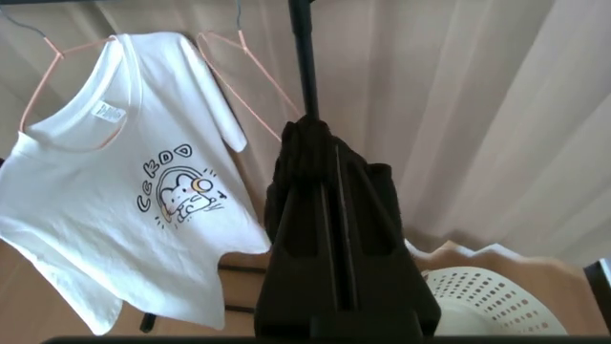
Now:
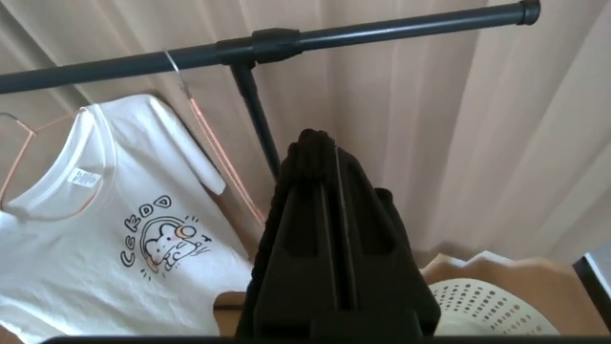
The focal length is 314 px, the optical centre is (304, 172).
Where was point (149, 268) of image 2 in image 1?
[163, 216]
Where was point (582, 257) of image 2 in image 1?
[596, 262]
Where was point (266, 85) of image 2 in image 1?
hidden
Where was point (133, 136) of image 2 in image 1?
[160, 76]
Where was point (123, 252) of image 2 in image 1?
[140, 197]
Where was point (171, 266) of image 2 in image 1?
[183, 218]
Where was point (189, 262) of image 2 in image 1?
[201, 217]
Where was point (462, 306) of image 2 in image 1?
[467, 294]
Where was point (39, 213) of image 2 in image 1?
[61, 142]
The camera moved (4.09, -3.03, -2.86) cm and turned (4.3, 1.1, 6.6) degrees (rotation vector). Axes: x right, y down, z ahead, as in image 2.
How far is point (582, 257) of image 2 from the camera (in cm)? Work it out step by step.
In image 1: (596, 262)
Lens distortion: small
With the camera's turn undone = (596, 262) rotated by (-4.3, -1.1, -6.6) degrees = (600, 252)
Parallax in x = 600 - 582 = 18 px
Pixels from centre = 600 - 304 = 296 px
Depth = (focal length * move right - pixels from centre * move ahead) / parallax = (314 * 4.09 - 296 * (-2.86)) / 18 = (1284.26 - (-846.56)) / 18 = 2130.82 / 18 = 118.4 cm
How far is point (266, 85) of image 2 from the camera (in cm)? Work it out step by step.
In image 1: hidden, so can't triangulate
Depth by eye: about 61.9 cm
